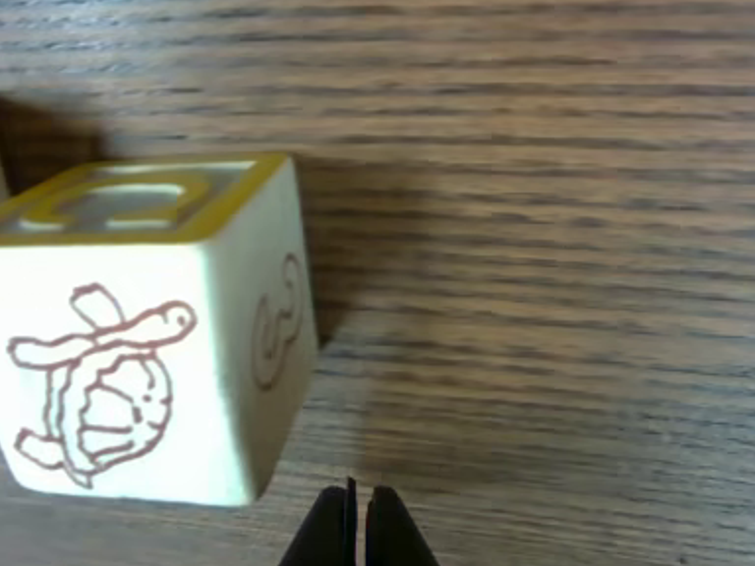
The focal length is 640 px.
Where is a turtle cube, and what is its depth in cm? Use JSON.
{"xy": [122, 283], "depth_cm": 5.7}
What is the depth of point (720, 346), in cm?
8.1
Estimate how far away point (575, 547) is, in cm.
10.0
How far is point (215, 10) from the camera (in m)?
0.073
